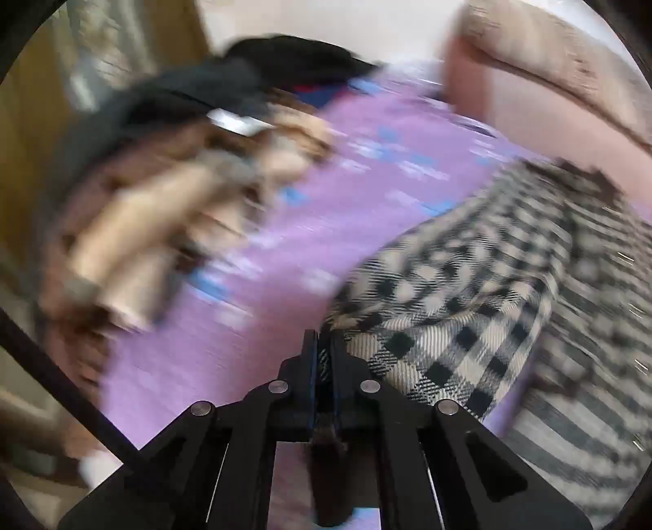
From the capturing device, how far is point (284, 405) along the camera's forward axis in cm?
7.1

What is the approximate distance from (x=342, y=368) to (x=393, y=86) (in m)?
0.724

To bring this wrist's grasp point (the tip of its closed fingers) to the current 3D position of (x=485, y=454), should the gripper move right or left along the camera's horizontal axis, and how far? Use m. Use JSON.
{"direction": "right", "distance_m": 0.045}

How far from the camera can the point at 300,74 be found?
0.469 meters

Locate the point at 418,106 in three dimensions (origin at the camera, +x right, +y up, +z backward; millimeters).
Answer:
(212, 374, -449)

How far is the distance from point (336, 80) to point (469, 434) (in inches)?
27.96

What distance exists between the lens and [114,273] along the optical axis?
0.142 m

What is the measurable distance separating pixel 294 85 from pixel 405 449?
646 millimetres

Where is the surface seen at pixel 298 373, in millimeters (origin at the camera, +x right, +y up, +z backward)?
(-9, -36, -84)

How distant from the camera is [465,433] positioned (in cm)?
5.2

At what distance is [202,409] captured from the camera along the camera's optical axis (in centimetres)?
6.4

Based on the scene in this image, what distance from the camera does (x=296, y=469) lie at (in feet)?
0.433

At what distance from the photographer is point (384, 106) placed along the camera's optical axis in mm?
465

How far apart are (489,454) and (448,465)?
13mm

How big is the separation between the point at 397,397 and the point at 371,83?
0.751 meters

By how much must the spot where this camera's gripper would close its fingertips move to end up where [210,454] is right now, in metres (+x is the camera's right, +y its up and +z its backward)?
(-0.032, -0.017, 0.078)

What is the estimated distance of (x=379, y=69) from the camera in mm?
597

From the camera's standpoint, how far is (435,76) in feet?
1.621

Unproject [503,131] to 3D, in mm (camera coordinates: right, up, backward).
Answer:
(389, 305, -375)

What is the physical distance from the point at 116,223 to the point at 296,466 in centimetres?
22.1
